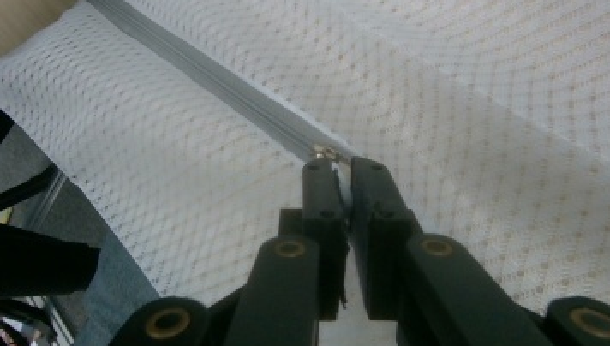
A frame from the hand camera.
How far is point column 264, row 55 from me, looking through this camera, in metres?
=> 0.183 metres
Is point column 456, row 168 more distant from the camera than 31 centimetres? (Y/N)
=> N
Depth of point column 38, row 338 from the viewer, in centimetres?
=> 111.5 centimetres
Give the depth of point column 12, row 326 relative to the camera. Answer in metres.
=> 1.166 metres
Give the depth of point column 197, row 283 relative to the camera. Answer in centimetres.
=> 16.7 centimetres
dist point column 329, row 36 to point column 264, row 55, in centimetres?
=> 3.4 centimetres
